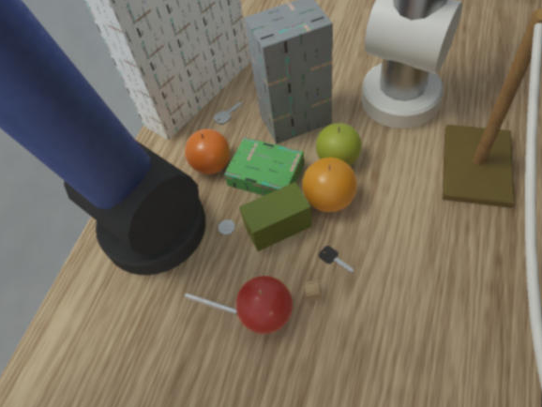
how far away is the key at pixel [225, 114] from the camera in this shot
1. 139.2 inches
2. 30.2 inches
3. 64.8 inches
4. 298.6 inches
2.

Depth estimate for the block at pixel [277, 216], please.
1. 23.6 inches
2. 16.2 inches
1.

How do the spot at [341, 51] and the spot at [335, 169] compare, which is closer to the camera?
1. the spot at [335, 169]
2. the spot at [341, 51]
1.

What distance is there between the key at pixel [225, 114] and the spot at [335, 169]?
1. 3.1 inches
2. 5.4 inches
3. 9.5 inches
3.

